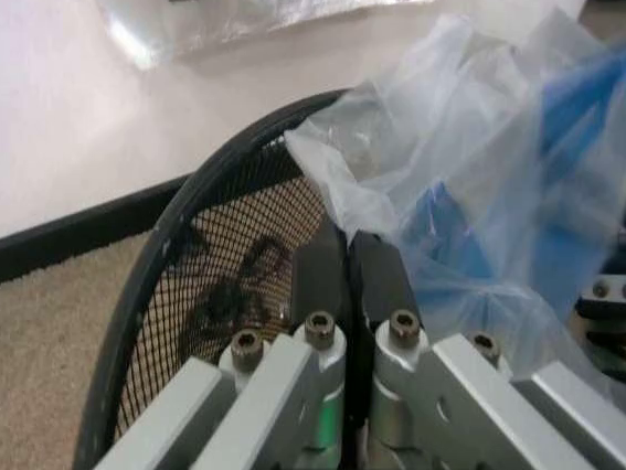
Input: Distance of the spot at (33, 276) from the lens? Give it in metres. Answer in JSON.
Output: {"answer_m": 0.449}
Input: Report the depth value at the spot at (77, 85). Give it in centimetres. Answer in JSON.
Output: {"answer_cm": 34.9}
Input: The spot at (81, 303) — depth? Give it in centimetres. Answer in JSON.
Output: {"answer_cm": 43.1}
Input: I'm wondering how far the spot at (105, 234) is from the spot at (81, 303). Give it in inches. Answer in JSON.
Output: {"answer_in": 2.8}
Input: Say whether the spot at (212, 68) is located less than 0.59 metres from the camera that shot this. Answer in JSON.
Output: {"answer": true}
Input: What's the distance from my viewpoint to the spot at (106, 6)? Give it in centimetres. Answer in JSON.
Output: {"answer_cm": 29.1}
